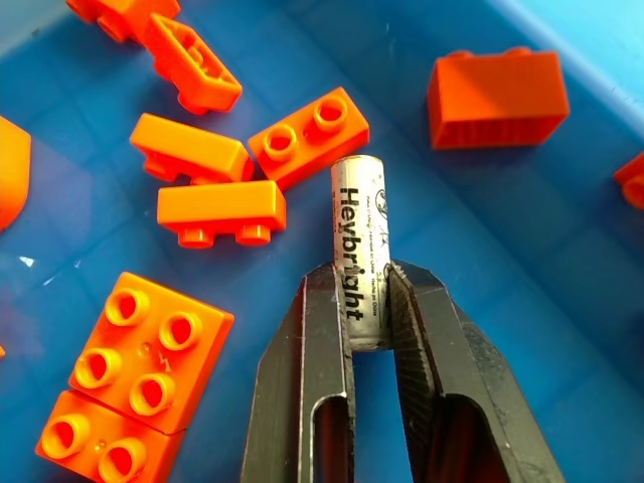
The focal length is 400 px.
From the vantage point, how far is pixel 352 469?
62mm

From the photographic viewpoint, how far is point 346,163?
0.095 m

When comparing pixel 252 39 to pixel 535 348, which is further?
pixel 252 39

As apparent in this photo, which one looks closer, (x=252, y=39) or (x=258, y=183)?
(x=258, y=183)

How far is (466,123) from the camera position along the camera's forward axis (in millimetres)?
99

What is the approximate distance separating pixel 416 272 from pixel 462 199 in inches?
1.32

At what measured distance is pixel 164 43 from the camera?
0.114 m

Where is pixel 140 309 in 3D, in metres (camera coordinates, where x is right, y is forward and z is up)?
(-0.041, 0.093, -0.016)

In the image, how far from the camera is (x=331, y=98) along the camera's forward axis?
107mm

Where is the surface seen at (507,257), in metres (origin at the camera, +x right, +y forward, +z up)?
(0.050, 0.103, -0.004)

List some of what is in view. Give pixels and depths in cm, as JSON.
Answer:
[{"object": "slim silver battery", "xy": [362, 253], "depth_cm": 9.1}]

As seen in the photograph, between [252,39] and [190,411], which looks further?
[252,39]

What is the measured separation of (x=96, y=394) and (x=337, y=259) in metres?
0.065

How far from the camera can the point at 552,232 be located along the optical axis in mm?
104

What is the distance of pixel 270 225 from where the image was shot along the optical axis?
105 millimetres

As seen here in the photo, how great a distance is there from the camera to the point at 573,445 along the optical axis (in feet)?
0.296

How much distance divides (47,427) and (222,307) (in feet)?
0.155

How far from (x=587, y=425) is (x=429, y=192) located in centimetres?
6.7
